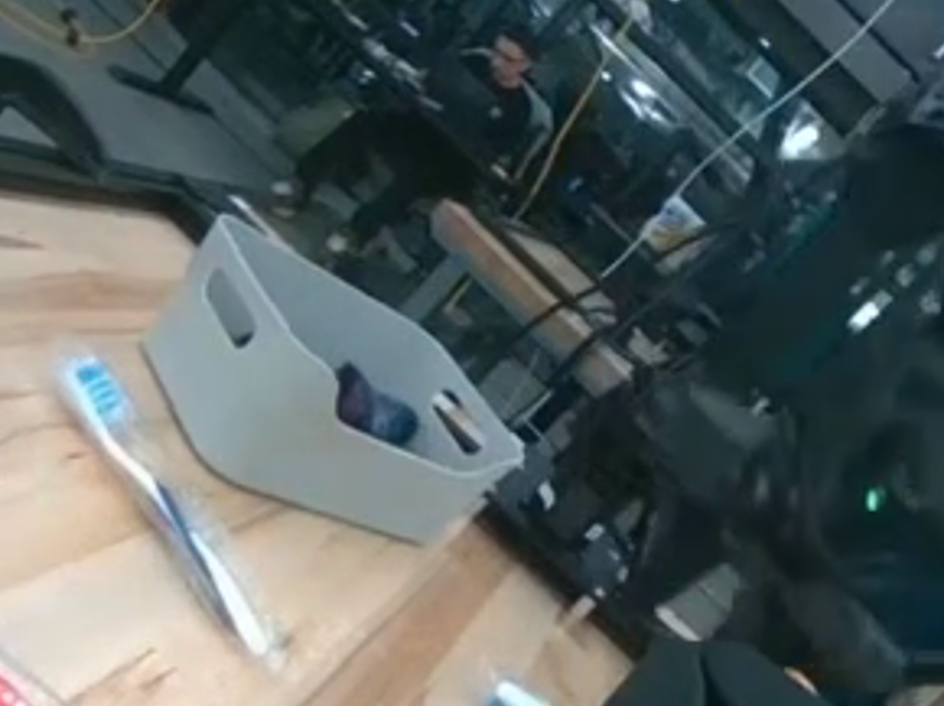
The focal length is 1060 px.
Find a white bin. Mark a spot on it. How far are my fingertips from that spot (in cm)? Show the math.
Where the fingertips would meet: at (707, 666), depth ≈ 11.0 cm
White bin: at (265, 323), depth ≈ 51.5 cm
Ahead = object depth - fingertip depth = 51.5 - 11.0 = 40.5 cm
Right of the fingertips ≈ -17.8 cm
Down from the fingertips ≈ -9.6 cm
Total distance = √(ahead² + right² + down²) = √(40.5² + (-17.8)² + (-9.6)²) = 45.3 cm
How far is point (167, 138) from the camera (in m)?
4.044
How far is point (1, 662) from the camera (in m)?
0.320
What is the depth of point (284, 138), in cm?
475.2
